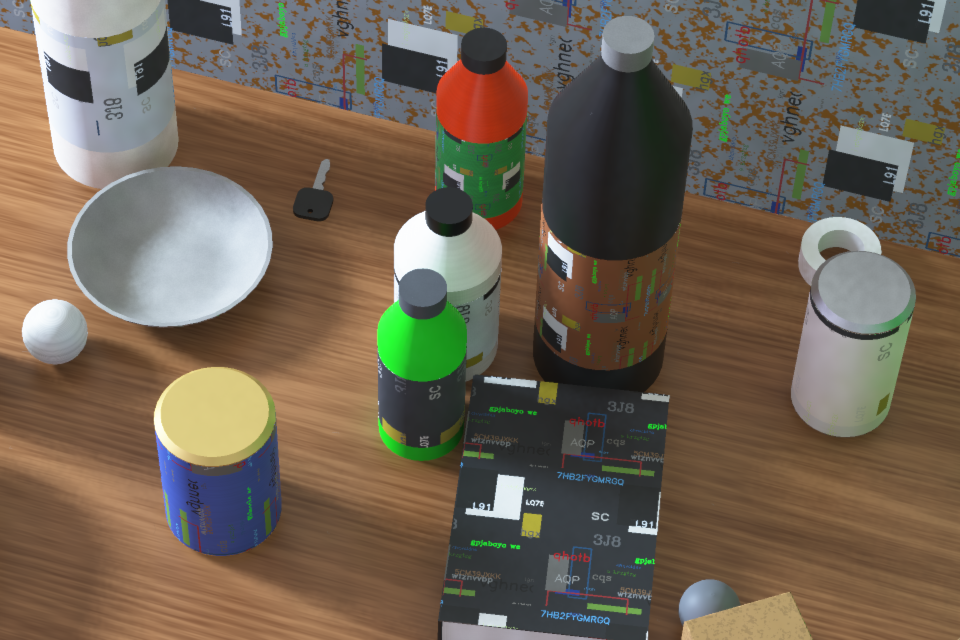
Prompt: Estimate the camera's range to the bottle seen at (611, 217).
(a) 2.5 meters (b) 1.7 meters
Response: (b) 1.7 meters

Prompt: distance camera the can seen at (219, 460)
(a) 2.5 meters (b) 5.5 meters (c) 3.7 meters (d) 1.7 meters
Response: (d) 1.7 meters

Prompt: Say how far the bottle seen at (611, 217) is from the bowl seen at (169, 246).
(a) 0.4 meters (b) 0.6 meters
Response: (a) 0.4 meters

Prompt: Estimate how far the can seen at (219, 460) lies from the spot at (286, 359) in the physical scene.
(a) 0.1 meters (b) 0.2 meters (c) 0.4 meters (d) 0.8 meters
Response: (b) 0.2 meters

Prompt: Less than 0.8 meters between the lens and the bowl seen at (169, 246)?
(a) No (b) Yes
Response: (a) No

Prompt: Camera distance of the spot at (870, 82)?
(a) 1.1 meters (b) 2.1 meters (c) 0.3 meters (d) 0.6 meters
Response: (b) 2.1 meters

Prompt: Say the depth of the spot at (286, 359).
(a) 0.9 meters (b) 1.8 meters
Response: (b) 1.8 meters

